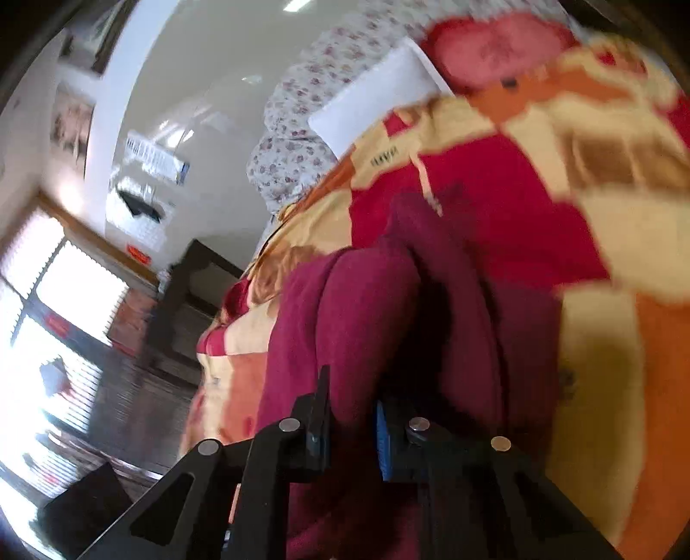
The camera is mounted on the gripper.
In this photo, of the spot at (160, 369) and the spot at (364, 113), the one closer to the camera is the spot at (364, 113).
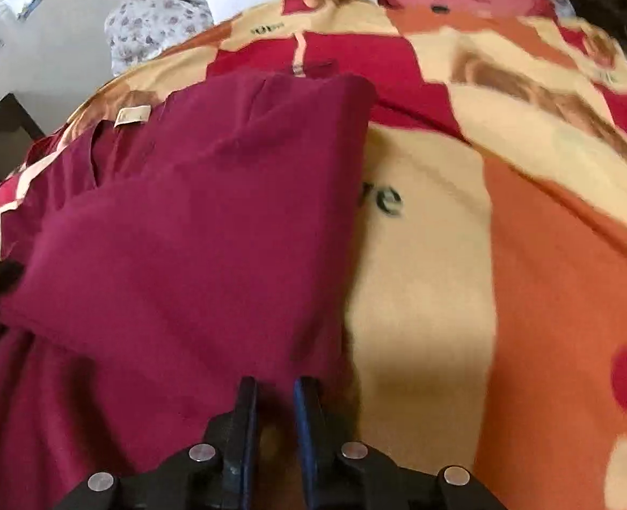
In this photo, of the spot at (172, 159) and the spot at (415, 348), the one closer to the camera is the spot at (415, 348).
